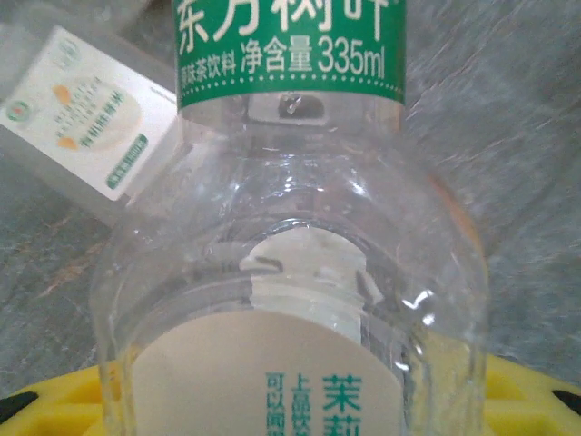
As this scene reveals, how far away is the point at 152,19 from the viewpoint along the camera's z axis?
0.798 feet

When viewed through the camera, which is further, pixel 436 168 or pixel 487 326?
pixel 436 168

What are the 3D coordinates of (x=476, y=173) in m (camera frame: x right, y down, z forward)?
(0.111, -0.027, 0.208)

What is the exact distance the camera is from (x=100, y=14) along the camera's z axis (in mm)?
222

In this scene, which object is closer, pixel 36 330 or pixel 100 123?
pixel 100 123

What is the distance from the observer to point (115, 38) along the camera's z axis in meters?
0.190

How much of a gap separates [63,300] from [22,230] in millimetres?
55

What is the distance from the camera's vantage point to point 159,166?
0.172 m

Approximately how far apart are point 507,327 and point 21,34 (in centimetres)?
30.9

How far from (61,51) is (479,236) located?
9.83 inches

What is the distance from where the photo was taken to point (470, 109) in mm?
213

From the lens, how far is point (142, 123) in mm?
176

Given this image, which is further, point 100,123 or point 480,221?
point 480,221

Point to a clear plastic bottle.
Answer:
[290, 228]

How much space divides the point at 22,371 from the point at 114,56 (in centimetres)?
19.5

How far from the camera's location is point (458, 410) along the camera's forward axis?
2.27 inches

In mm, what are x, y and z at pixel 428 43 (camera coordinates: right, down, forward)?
(89, -110, 222)

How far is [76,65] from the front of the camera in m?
0.184
